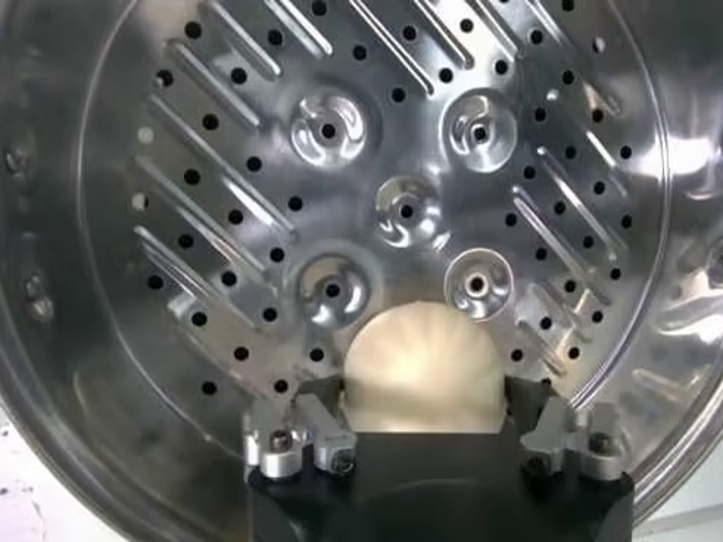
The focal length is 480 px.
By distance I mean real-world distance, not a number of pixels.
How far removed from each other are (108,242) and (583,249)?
0.23 meters

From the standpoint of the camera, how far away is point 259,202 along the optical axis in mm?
219

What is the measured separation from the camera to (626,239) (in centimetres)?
23.8

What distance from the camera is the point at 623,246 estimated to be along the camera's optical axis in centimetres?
23.8

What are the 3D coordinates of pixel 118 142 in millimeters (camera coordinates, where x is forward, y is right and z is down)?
(204, -98, -52)

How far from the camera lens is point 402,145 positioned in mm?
223

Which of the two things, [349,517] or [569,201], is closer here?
[349,517]

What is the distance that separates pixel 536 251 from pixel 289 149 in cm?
13.1

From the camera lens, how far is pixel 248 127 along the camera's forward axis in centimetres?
21.4

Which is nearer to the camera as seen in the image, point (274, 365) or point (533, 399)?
point (533, 399)

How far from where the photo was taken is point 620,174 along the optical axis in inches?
9.25

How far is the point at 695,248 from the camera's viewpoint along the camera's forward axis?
21.8 cm

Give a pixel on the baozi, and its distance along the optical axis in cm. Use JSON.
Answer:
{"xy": [418, 365], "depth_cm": 22.6}

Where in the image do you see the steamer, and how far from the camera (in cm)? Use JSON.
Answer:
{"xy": [59, 441], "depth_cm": 15.5}

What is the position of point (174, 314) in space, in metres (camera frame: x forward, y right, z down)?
(0.238, -0.089, 0.021)

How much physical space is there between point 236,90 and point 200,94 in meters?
0.01

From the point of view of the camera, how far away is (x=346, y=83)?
8.48 inches

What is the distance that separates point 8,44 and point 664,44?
0.26m

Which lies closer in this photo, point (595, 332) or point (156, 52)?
point (156, 52)
